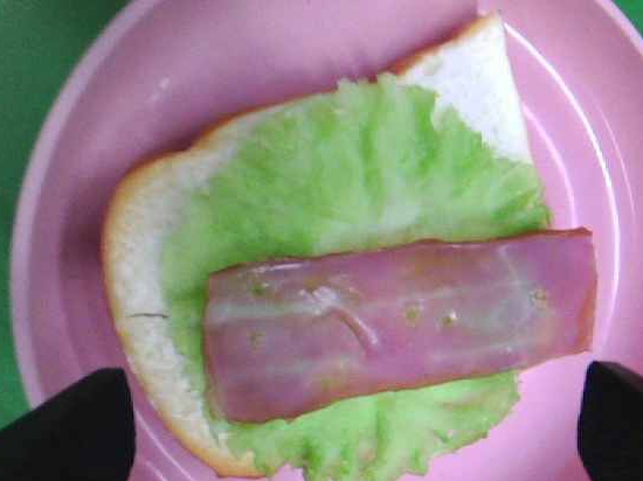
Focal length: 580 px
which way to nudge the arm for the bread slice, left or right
right

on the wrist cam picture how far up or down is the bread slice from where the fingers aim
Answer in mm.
up 63 millimeters

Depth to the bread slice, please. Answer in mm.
169 millimeters

